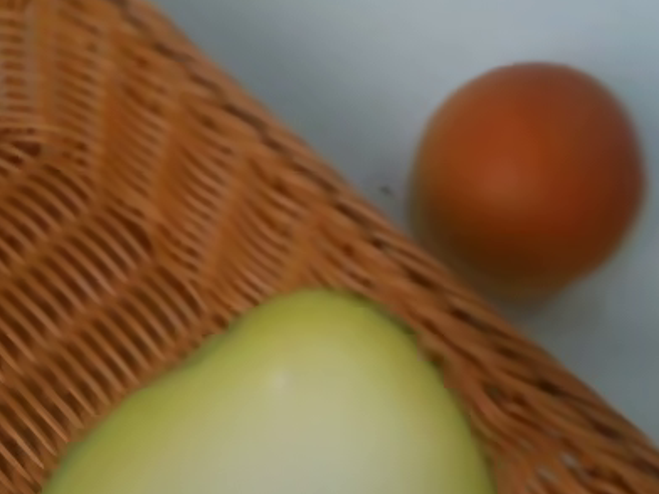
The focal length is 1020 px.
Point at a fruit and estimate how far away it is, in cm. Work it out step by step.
Pixel: (528, 183)
Edges: (441, 108), (618, 245)
Size in the image = √((618 − 441)² + (245 − 108)²) = 224 px
Physical size ≈ 6.4 cm
Depth = focal length × physical size ÷ size in the image = 1020 × 6.4 ÷ 224 = 29.1 cm
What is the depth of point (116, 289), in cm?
29.8
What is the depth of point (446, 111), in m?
0.30
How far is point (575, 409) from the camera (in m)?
0.23
